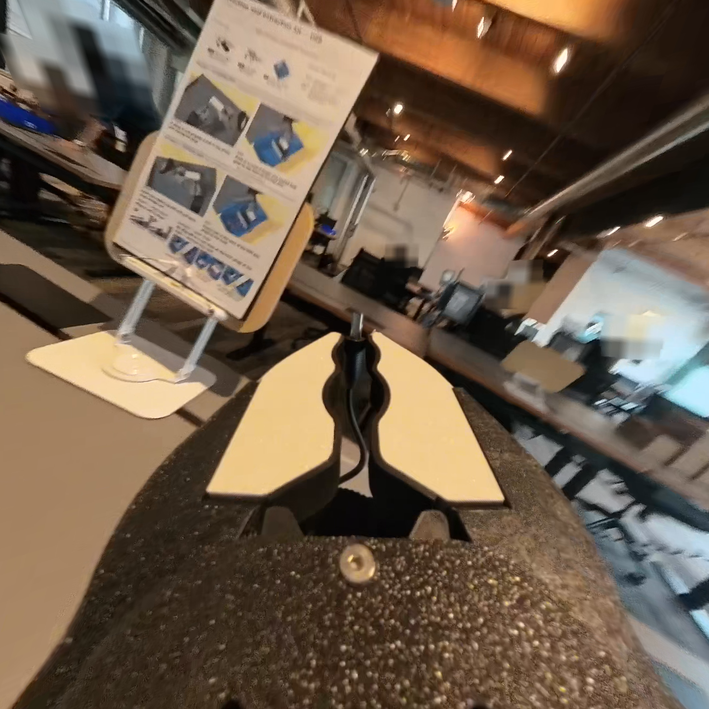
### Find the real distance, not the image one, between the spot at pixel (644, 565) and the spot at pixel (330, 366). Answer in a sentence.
The 3D distance between the spot at pixel (644, 565) and the spot at pixel (330, 366) comes to 3.25 metres.

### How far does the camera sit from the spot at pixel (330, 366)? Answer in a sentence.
Looking through the camera, the spot at pixel (330, 366) is about 0.10 metres away.

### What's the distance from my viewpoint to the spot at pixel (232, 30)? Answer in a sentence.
Seen from the camera, the spot at pixel (232, 30) lies at a depth of 0.46 metres.

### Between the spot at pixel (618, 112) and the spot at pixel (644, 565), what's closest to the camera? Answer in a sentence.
Of the spot at pixel (618, 112) and the spot at pixel (644, 565), the one in front from the camera's view is the spot at pixel (644, 565).

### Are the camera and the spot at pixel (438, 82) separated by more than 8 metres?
no

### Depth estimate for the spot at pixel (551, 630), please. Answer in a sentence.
Relative to the camera, the spot at pixel (551, 630) sits at a depth of 0.04 metres.

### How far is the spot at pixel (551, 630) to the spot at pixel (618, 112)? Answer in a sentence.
A string stretched from the spot at pixel (551, 630) to the spot at pixel (618, 112) would measure 4.99 metres.

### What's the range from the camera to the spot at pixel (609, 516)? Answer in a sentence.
From the viewpoint of this photo, the spot at pixel (609, 516) is 2.11 metres away.

